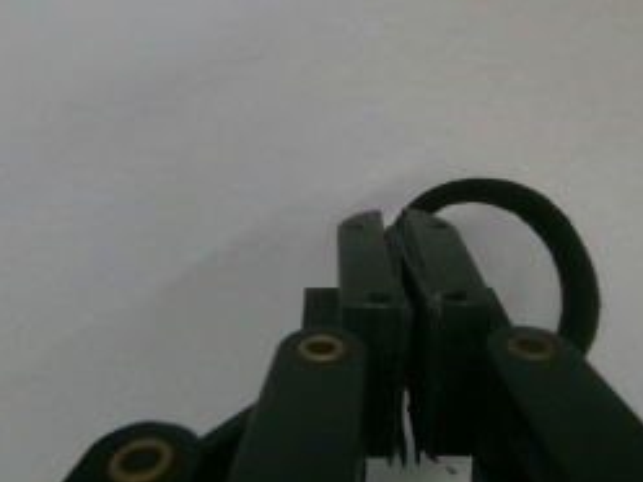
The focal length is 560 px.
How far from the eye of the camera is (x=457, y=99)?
151 millimetres

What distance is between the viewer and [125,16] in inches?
6.16

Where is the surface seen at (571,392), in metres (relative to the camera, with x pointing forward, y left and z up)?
(0.063, -0.028, -0.017)

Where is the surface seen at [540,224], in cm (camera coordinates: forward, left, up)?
(13.5, -5.3, 0.4)

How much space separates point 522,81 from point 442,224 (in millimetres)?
79

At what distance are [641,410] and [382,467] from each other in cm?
5.9

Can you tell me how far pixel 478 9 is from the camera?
0.537 feet

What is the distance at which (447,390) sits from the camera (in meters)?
0.078

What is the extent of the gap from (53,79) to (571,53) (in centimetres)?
14.4

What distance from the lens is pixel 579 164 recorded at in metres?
0.145

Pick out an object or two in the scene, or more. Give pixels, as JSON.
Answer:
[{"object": "ring", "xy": [561, 255]}]

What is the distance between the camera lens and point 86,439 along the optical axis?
0.378ft

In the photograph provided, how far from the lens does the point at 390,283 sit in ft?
0.273

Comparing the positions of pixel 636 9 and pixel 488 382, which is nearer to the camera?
pixel 488 382

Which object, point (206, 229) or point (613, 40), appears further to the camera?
point (613, 40)

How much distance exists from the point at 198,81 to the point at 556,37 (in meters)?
0.103

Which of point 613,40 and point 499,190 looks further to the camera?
point 613,40

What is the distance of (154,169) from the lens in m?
0.139
